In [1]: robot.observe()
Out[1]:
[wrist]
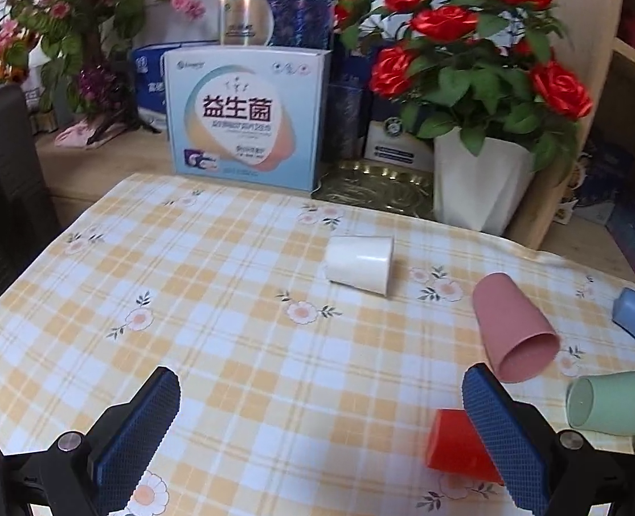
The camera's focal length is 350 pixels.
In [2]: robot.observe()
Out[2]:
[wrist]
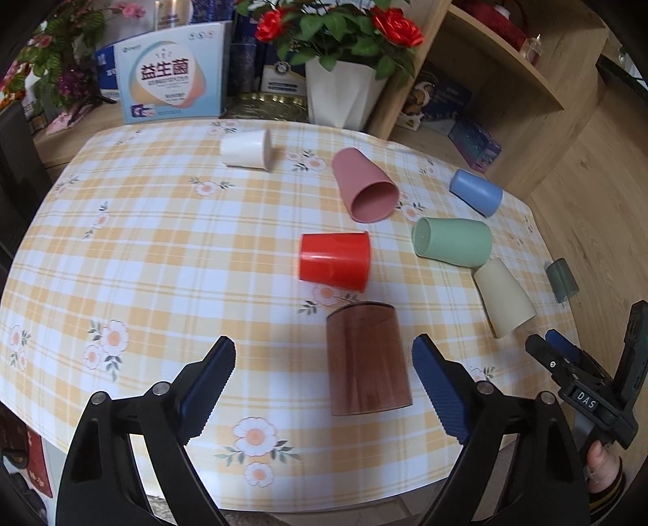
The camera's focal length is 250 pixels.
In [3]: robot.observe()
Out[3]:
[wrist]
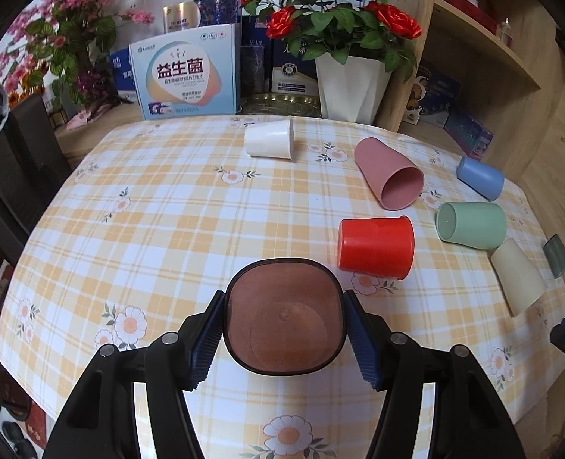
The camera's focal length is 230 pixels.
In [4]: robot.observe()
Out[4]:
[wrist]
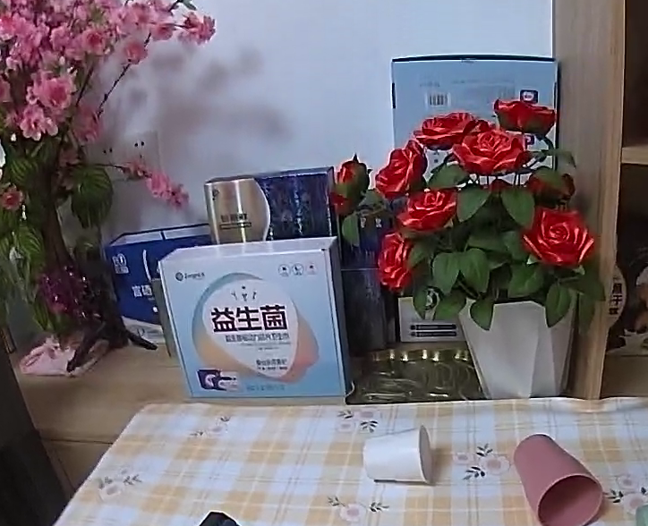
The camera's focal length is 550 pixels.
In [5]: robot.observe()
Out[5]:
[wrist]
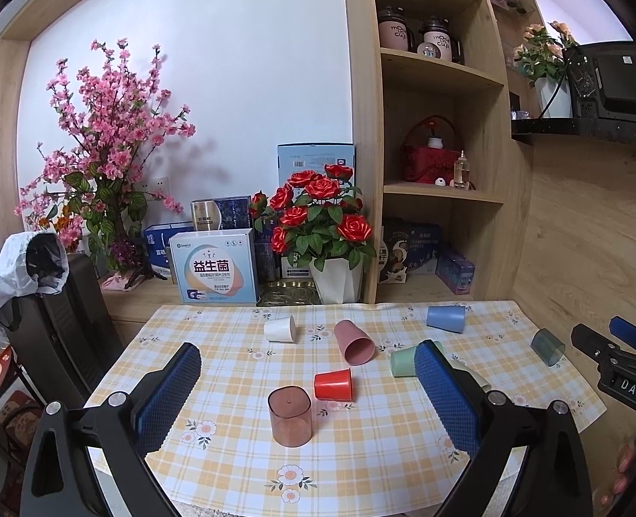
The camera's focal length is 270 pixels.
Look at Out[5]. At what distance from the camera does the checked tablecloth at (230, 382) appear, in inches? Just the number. 19.1
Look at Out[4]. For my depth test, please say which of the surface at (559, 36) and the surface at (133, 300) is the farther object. surface at (133, 300)
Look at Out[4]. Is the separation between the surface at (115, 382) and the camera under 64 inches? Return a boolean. true
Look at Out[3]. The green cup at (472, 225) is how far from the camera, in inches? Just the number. 8.8
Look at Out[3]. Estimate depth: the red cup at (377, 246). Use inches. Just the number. 7.4
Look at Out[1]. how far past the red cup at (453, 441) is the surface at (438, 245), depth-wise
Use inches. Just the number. 9.9
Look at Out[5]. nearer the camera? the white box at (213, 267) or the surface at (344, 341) surface at (344, 341)
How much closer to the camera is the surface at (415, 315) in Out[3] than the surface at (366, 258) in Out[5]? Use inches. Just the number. 17.8
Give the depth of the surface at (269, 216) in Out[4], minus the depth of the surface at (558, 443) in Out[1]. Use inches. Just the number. 32.6
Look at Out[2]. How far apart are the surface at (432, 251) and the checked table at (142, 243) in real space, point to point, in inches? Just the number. 14.3
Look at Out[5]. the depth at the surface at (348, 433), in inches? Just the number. 14.8
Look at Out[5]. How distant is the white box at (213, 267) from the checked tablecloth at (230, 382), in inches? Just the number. 16.3
